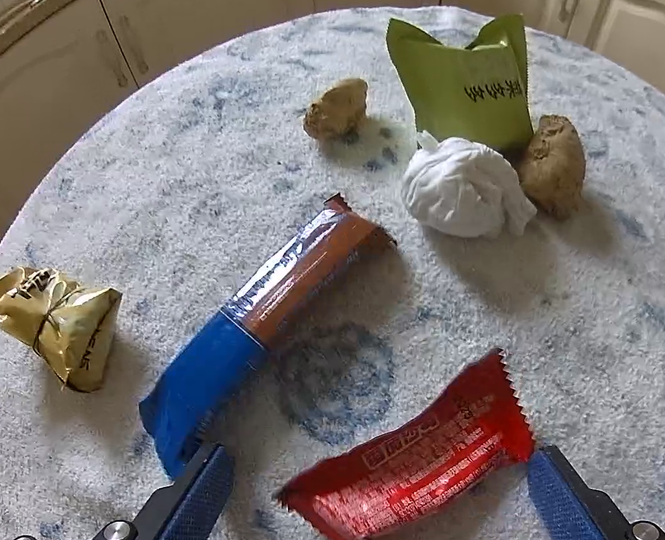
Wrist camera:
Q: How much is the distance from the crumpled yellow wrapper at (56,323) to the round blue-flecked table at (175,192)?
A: 8.2 centimetres
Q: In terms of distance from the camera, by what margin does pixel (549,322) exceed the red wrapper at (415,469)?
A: 2.7 centimetres
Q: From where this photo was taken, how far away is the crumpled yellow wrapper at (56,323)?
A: 12.3 centimetres
